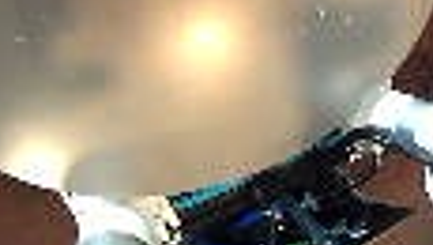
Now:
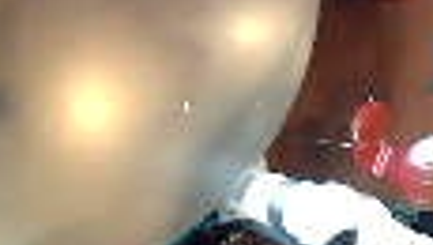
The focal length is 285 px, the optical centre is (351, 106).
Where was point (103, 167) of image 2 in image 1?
[229, 69]
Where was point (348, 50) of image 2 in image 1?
out of view
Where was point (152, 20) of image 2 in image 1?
out of view
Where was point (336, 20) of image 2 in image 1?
out of view
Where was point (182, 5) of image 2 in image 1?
out of view
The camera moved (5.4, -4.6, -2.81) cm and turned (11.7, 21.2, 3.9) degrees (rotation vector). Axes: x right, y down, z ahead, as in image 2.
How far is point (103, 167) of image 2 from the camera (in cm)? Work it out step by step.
Match in image 1: (229, 69)
Lens distortion: too large to triangulate
Estimated depth ≈ 26.9 cm
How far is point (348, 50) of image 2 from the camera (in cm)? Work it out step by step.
Match in image 1: out of view, so can't triangulate
Estimated depth ≈ 213.6 cm
